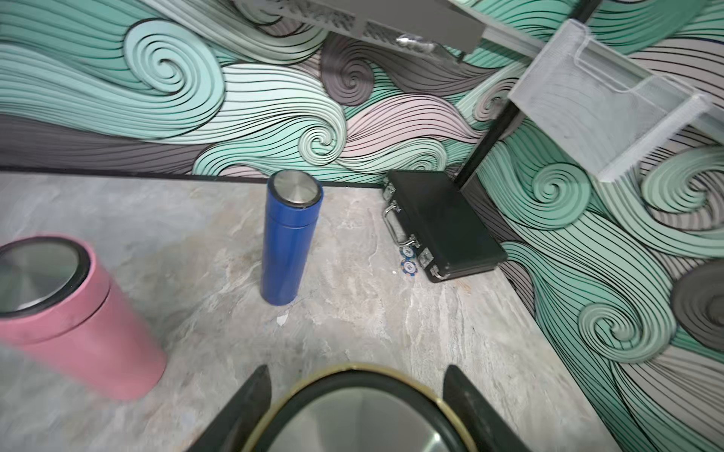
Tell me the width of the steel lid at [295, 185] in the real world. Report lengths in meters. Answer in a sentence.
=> The steel lid at [295, 185] is approximately 0.055 m in width.
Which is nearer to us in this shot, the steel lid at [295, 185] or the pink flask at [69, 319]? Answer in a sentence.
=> Of the steel lid at [295, 185] and the pink flask at [69, 319], the camera is closer to the pink flask.
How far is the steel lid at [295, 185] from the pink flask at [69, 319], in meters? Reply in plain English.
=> Straight-line distance, the steel lid at [295, 185] to the pink flask at [69, 319]: 0.200 m.
